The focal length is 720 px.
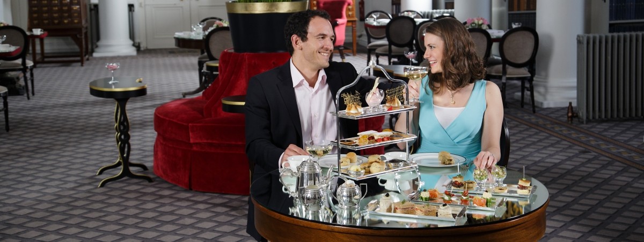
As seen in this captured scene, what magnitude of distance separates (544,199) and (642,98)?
5.56 meters

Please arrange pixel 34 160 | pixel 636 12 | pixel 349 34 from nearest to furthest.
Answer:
pixel 34 160 → pixel 636 12 → pixel 349 34

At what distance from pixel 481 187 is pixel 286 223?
25.9 inches

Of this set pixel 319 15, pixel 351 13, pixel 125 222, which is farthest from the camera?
pixel 351 13

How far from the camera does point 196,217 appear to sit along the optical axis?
14.5 feet

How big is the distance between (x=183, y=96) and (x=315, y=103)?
258 inches

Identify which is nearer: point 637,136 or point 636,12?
point 637,136

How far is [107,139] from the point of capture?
22.6ft

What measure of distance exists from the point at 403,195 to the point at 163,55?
43.6 ft

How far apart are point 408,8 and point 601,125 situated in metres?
7.29

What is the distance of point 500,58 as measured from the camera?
9125mm

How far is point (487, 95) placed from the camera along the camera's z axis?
3.04 meters

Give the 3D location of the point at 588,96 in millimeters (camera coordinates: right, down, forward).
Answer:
(2599, -243, 7016)

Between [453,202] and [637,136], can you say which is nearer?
[453,202]

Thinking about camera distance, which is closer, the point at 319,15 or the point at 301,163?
the point at 301,163

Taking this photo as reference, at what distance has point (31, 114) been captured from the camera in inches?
326

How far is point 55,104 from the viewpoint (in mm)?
9008

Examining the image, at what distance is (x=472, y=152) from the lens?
3090 millimetres

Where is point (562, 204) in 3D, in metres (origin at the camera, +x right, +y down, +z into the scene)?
(1.49, 0.52, 4.47)

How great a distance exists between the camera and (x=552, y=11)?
25.8ft

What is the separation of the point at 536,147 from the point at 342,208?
4334 millimetres

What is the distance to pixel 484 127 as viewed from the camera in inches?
120

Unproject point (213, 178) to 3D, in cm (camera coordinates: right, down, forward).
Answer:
(-74, 39, 493)
